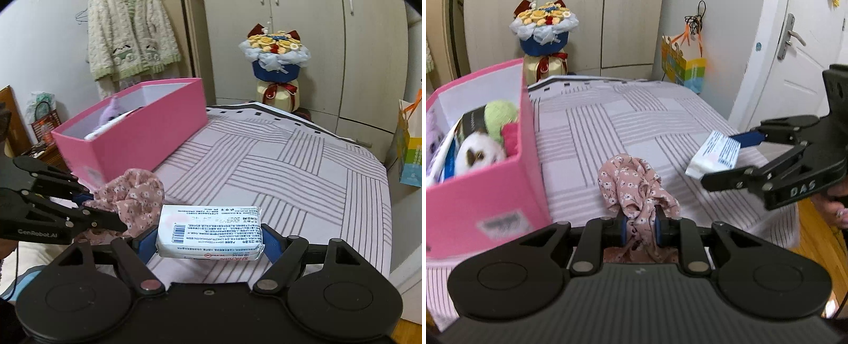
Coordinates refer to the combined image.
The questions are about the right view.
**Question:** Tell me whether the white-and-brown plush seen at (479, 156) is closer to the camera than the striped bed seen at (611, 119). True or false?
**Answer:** True

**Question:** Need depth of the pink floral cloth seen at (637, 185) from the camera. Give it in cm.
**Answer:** 14.5 centimeters

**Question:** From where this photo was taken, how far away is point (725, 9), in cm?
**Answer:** 55.3 centimeters

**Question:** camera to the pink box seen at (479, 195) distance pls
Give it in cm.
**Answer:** 11.0 centimeters

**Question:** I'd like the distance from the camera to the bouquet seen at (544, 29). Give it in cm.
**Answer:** 50.7 centimeters

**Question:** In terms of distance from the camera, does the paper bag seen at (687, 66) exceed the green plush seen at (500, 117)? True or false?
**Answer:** True

